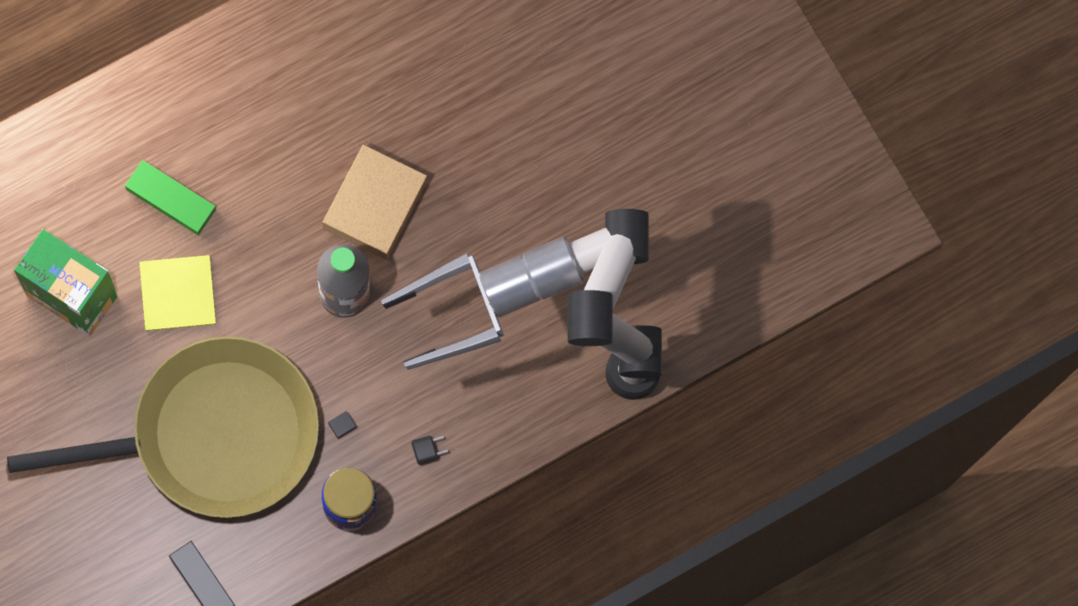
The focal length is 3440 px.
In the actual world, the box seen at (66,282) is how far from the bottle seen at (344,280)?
around 0.36 m
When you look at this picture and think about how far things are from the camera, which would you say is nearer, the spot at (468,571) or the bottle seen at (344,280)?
the bottle seen at (344,280)
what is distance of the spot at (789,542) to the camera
around 4.52 m
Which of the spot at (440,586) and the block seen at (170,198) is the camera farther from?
the spot at (440,586)
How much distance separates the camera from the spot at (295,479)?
around 4.48 m
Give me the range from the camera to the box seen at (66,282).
around 4.40 m
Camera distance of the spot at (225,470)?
around 4.52 m
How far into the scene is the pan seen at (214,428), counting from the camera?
around 4.53 m
